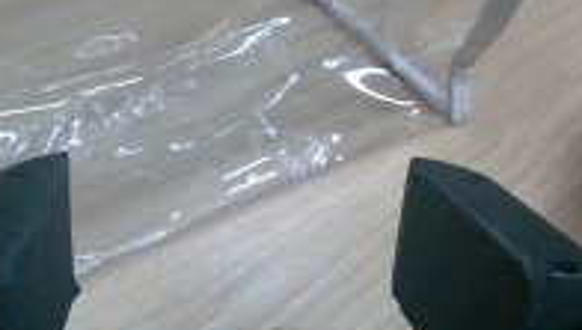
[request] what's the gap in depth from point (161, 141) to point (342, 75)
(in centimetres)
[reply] 5.0cm
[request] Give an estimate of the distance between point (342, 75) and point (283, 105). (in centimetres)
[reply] 3.9cm
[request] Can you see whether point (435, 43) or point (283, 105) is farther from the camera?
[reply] point (435, 43)
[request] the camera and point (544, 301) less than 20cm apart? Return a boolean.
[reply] true
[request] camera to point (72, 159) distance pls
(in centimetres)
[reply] 26.5cm
